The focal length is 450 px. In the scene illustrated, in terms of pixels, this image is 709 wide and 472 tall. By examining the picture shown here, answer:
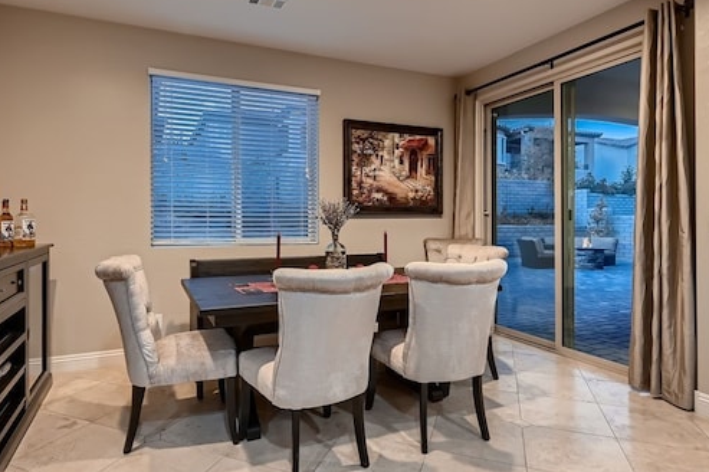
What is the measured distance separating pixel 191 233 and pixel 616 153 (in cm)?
335

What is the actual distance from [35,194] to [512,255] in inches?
159

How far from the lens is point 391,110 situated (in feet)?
14.4

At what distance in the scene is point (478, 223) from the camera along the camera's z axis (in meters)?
4.60

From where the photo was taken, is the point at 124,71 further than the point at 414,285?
Yes

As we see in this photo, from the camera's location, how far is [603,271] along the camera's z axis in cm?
367

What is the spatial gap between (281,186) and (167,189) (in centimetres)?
95

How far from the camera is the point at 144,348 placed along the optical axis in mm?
2085

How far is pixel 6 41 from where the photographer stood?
9.53ft

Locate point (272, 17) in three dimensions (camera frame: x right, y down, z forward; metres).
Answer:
(-0.60, -1.60, 3.19)

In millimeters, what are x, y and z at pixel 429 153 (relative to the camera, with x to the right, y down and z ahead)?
(756, -849, 4595)

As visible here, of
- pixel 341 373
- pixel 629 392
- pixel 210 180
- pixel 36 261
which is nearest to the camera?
pixel 341 373

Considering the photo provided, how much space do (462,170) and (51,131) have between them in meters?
3.60

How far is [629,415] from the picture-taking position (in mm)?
2694

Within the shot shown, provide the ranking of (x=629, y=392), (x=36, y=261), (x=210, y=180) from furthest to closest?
(x=210, y=180), (x=629, y=392), (x=36, y=261)

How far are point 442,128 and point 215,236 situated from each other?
2568 millimetres

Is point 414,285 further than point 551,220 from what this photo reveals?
No

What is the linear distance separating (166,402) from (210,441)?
2.06ft

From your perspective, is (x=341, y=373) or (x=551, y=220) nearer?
(x=341, y=373)

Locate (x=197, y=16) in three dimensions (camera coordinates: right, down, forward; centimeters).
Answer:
(-115, -160, 314)

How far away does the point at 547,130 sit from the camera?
399cm

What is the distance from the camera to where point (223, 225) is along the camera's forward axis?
3.68 meters

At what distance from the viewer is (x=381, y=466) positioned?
82.1 inches
